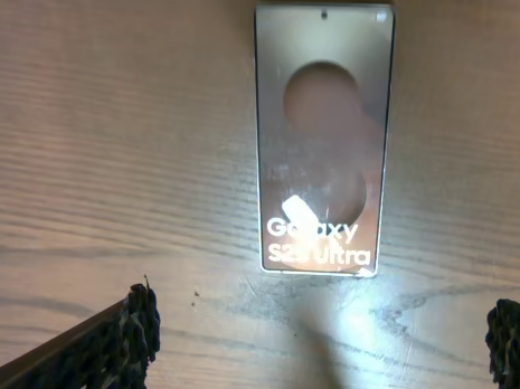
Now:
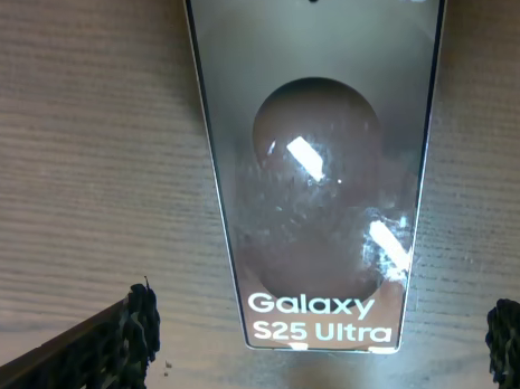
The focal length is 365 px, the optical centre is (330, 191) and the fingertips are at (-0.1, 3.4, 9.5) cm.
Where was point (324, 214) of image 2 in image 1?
[324, 154]
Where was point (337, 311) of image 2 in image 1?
[330, 235]
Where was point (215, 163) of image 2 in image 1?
[258, 116]
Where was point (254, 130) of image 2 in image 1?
[284, 97]
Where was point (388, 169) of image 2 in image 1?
[366, 124]
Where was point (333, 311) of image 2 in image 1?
[328, 235]
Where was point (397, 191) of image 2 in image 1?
[371, 139]
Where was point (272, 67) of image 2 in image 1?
[298, 54]
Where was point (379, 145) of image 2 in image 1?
[360, 108]
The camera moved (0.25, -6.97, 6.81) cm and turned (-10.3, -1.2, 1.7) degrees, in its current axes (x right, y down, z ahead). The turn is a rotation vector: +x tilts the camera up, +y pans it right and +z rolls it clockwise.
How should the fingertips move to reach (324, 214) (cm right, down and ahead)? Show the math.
Match in image 1: (324, 154)
Lens distortion: small
With the camera's turn undone = (324, 154) rotated by (10.3, 1.2, -1.7) degrees = (329, 86)
Shift in y = 86 - 214 = -128 px
Pixels from centre = 86 - 191 = -105 px
Depth = (focal length * move down - pixels from centre * move ahead) / shift = (365 * (-6.97) - (-105) * 6.81) / (-128) = (-2544.05 - (-715.05)) / (-128) = -1829 / (-128) = 14.3 cm
Right of the camera = (x - centre x) * depth / focal length = (324 - 330) * 14.3 / 365 = -0.2 cm
Down from the camera = (y - centre y) * depth / focal length = (214 - 191) * 14.3 / 365 = 0.9 cm
Offset = (right, down, depth) - fingertips = (-0.2, 0.9, 14.3) - (-0.1, 3.4, 9.5) = (-0.1, -2.5, 4.8) cm
Would closing now pinch that exact spot? no
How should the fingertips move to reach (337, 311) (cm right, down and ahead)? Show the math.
Match in image 1: (330, 235)
Lens distortion: small
With the camera's turn undone = (330, 235) rotated by (10.3, 1.2, -1.7) degrees = (338, 169)
Shift in y = 169 - 311 = -142 px
Pixels from centre = 169 - 191 = -22 px
Depth = (focal length * move down - pixels from centre * move ahead) / shift = (365 * (-6.97) - (-22) * 6.81) / (-142) = (-2544.05 - (-149.82)) / (-142) = -2394.23 / (-142) = 16.9 cm
Right of the camera = (x - centre x) * depth / focal length = (337 - 330) * 16.9 / 365 = 0.3 cm
Down from the camera = (y - centre y) * depth / focal length = (311 - 191) * 16.9 / 365 = 5.6 cm
Offset = (right, down, depth) - fingertips = (0.3, 5.6, 16.9) - (-0.1, 3.4, 9.5) = (0.4, 2.2, 7.4) cm
Would closing now pinch that exact spot? no
